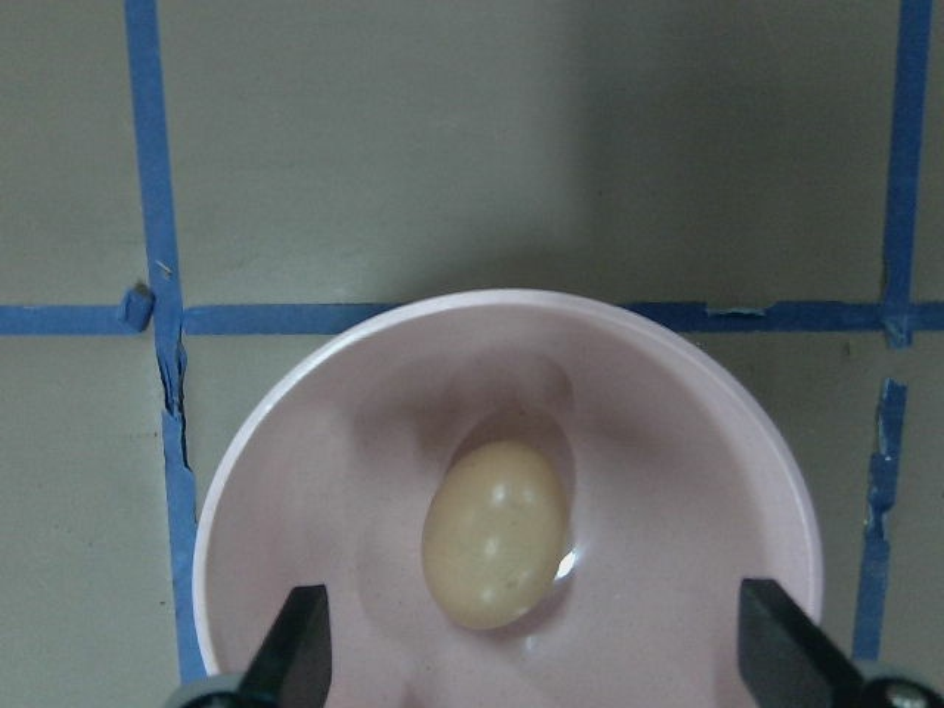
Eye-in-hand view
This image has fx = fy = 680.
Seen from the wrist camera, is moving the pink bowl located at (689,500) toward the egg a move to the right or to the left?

left

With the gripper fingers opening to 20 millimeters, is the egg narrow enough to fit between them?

no

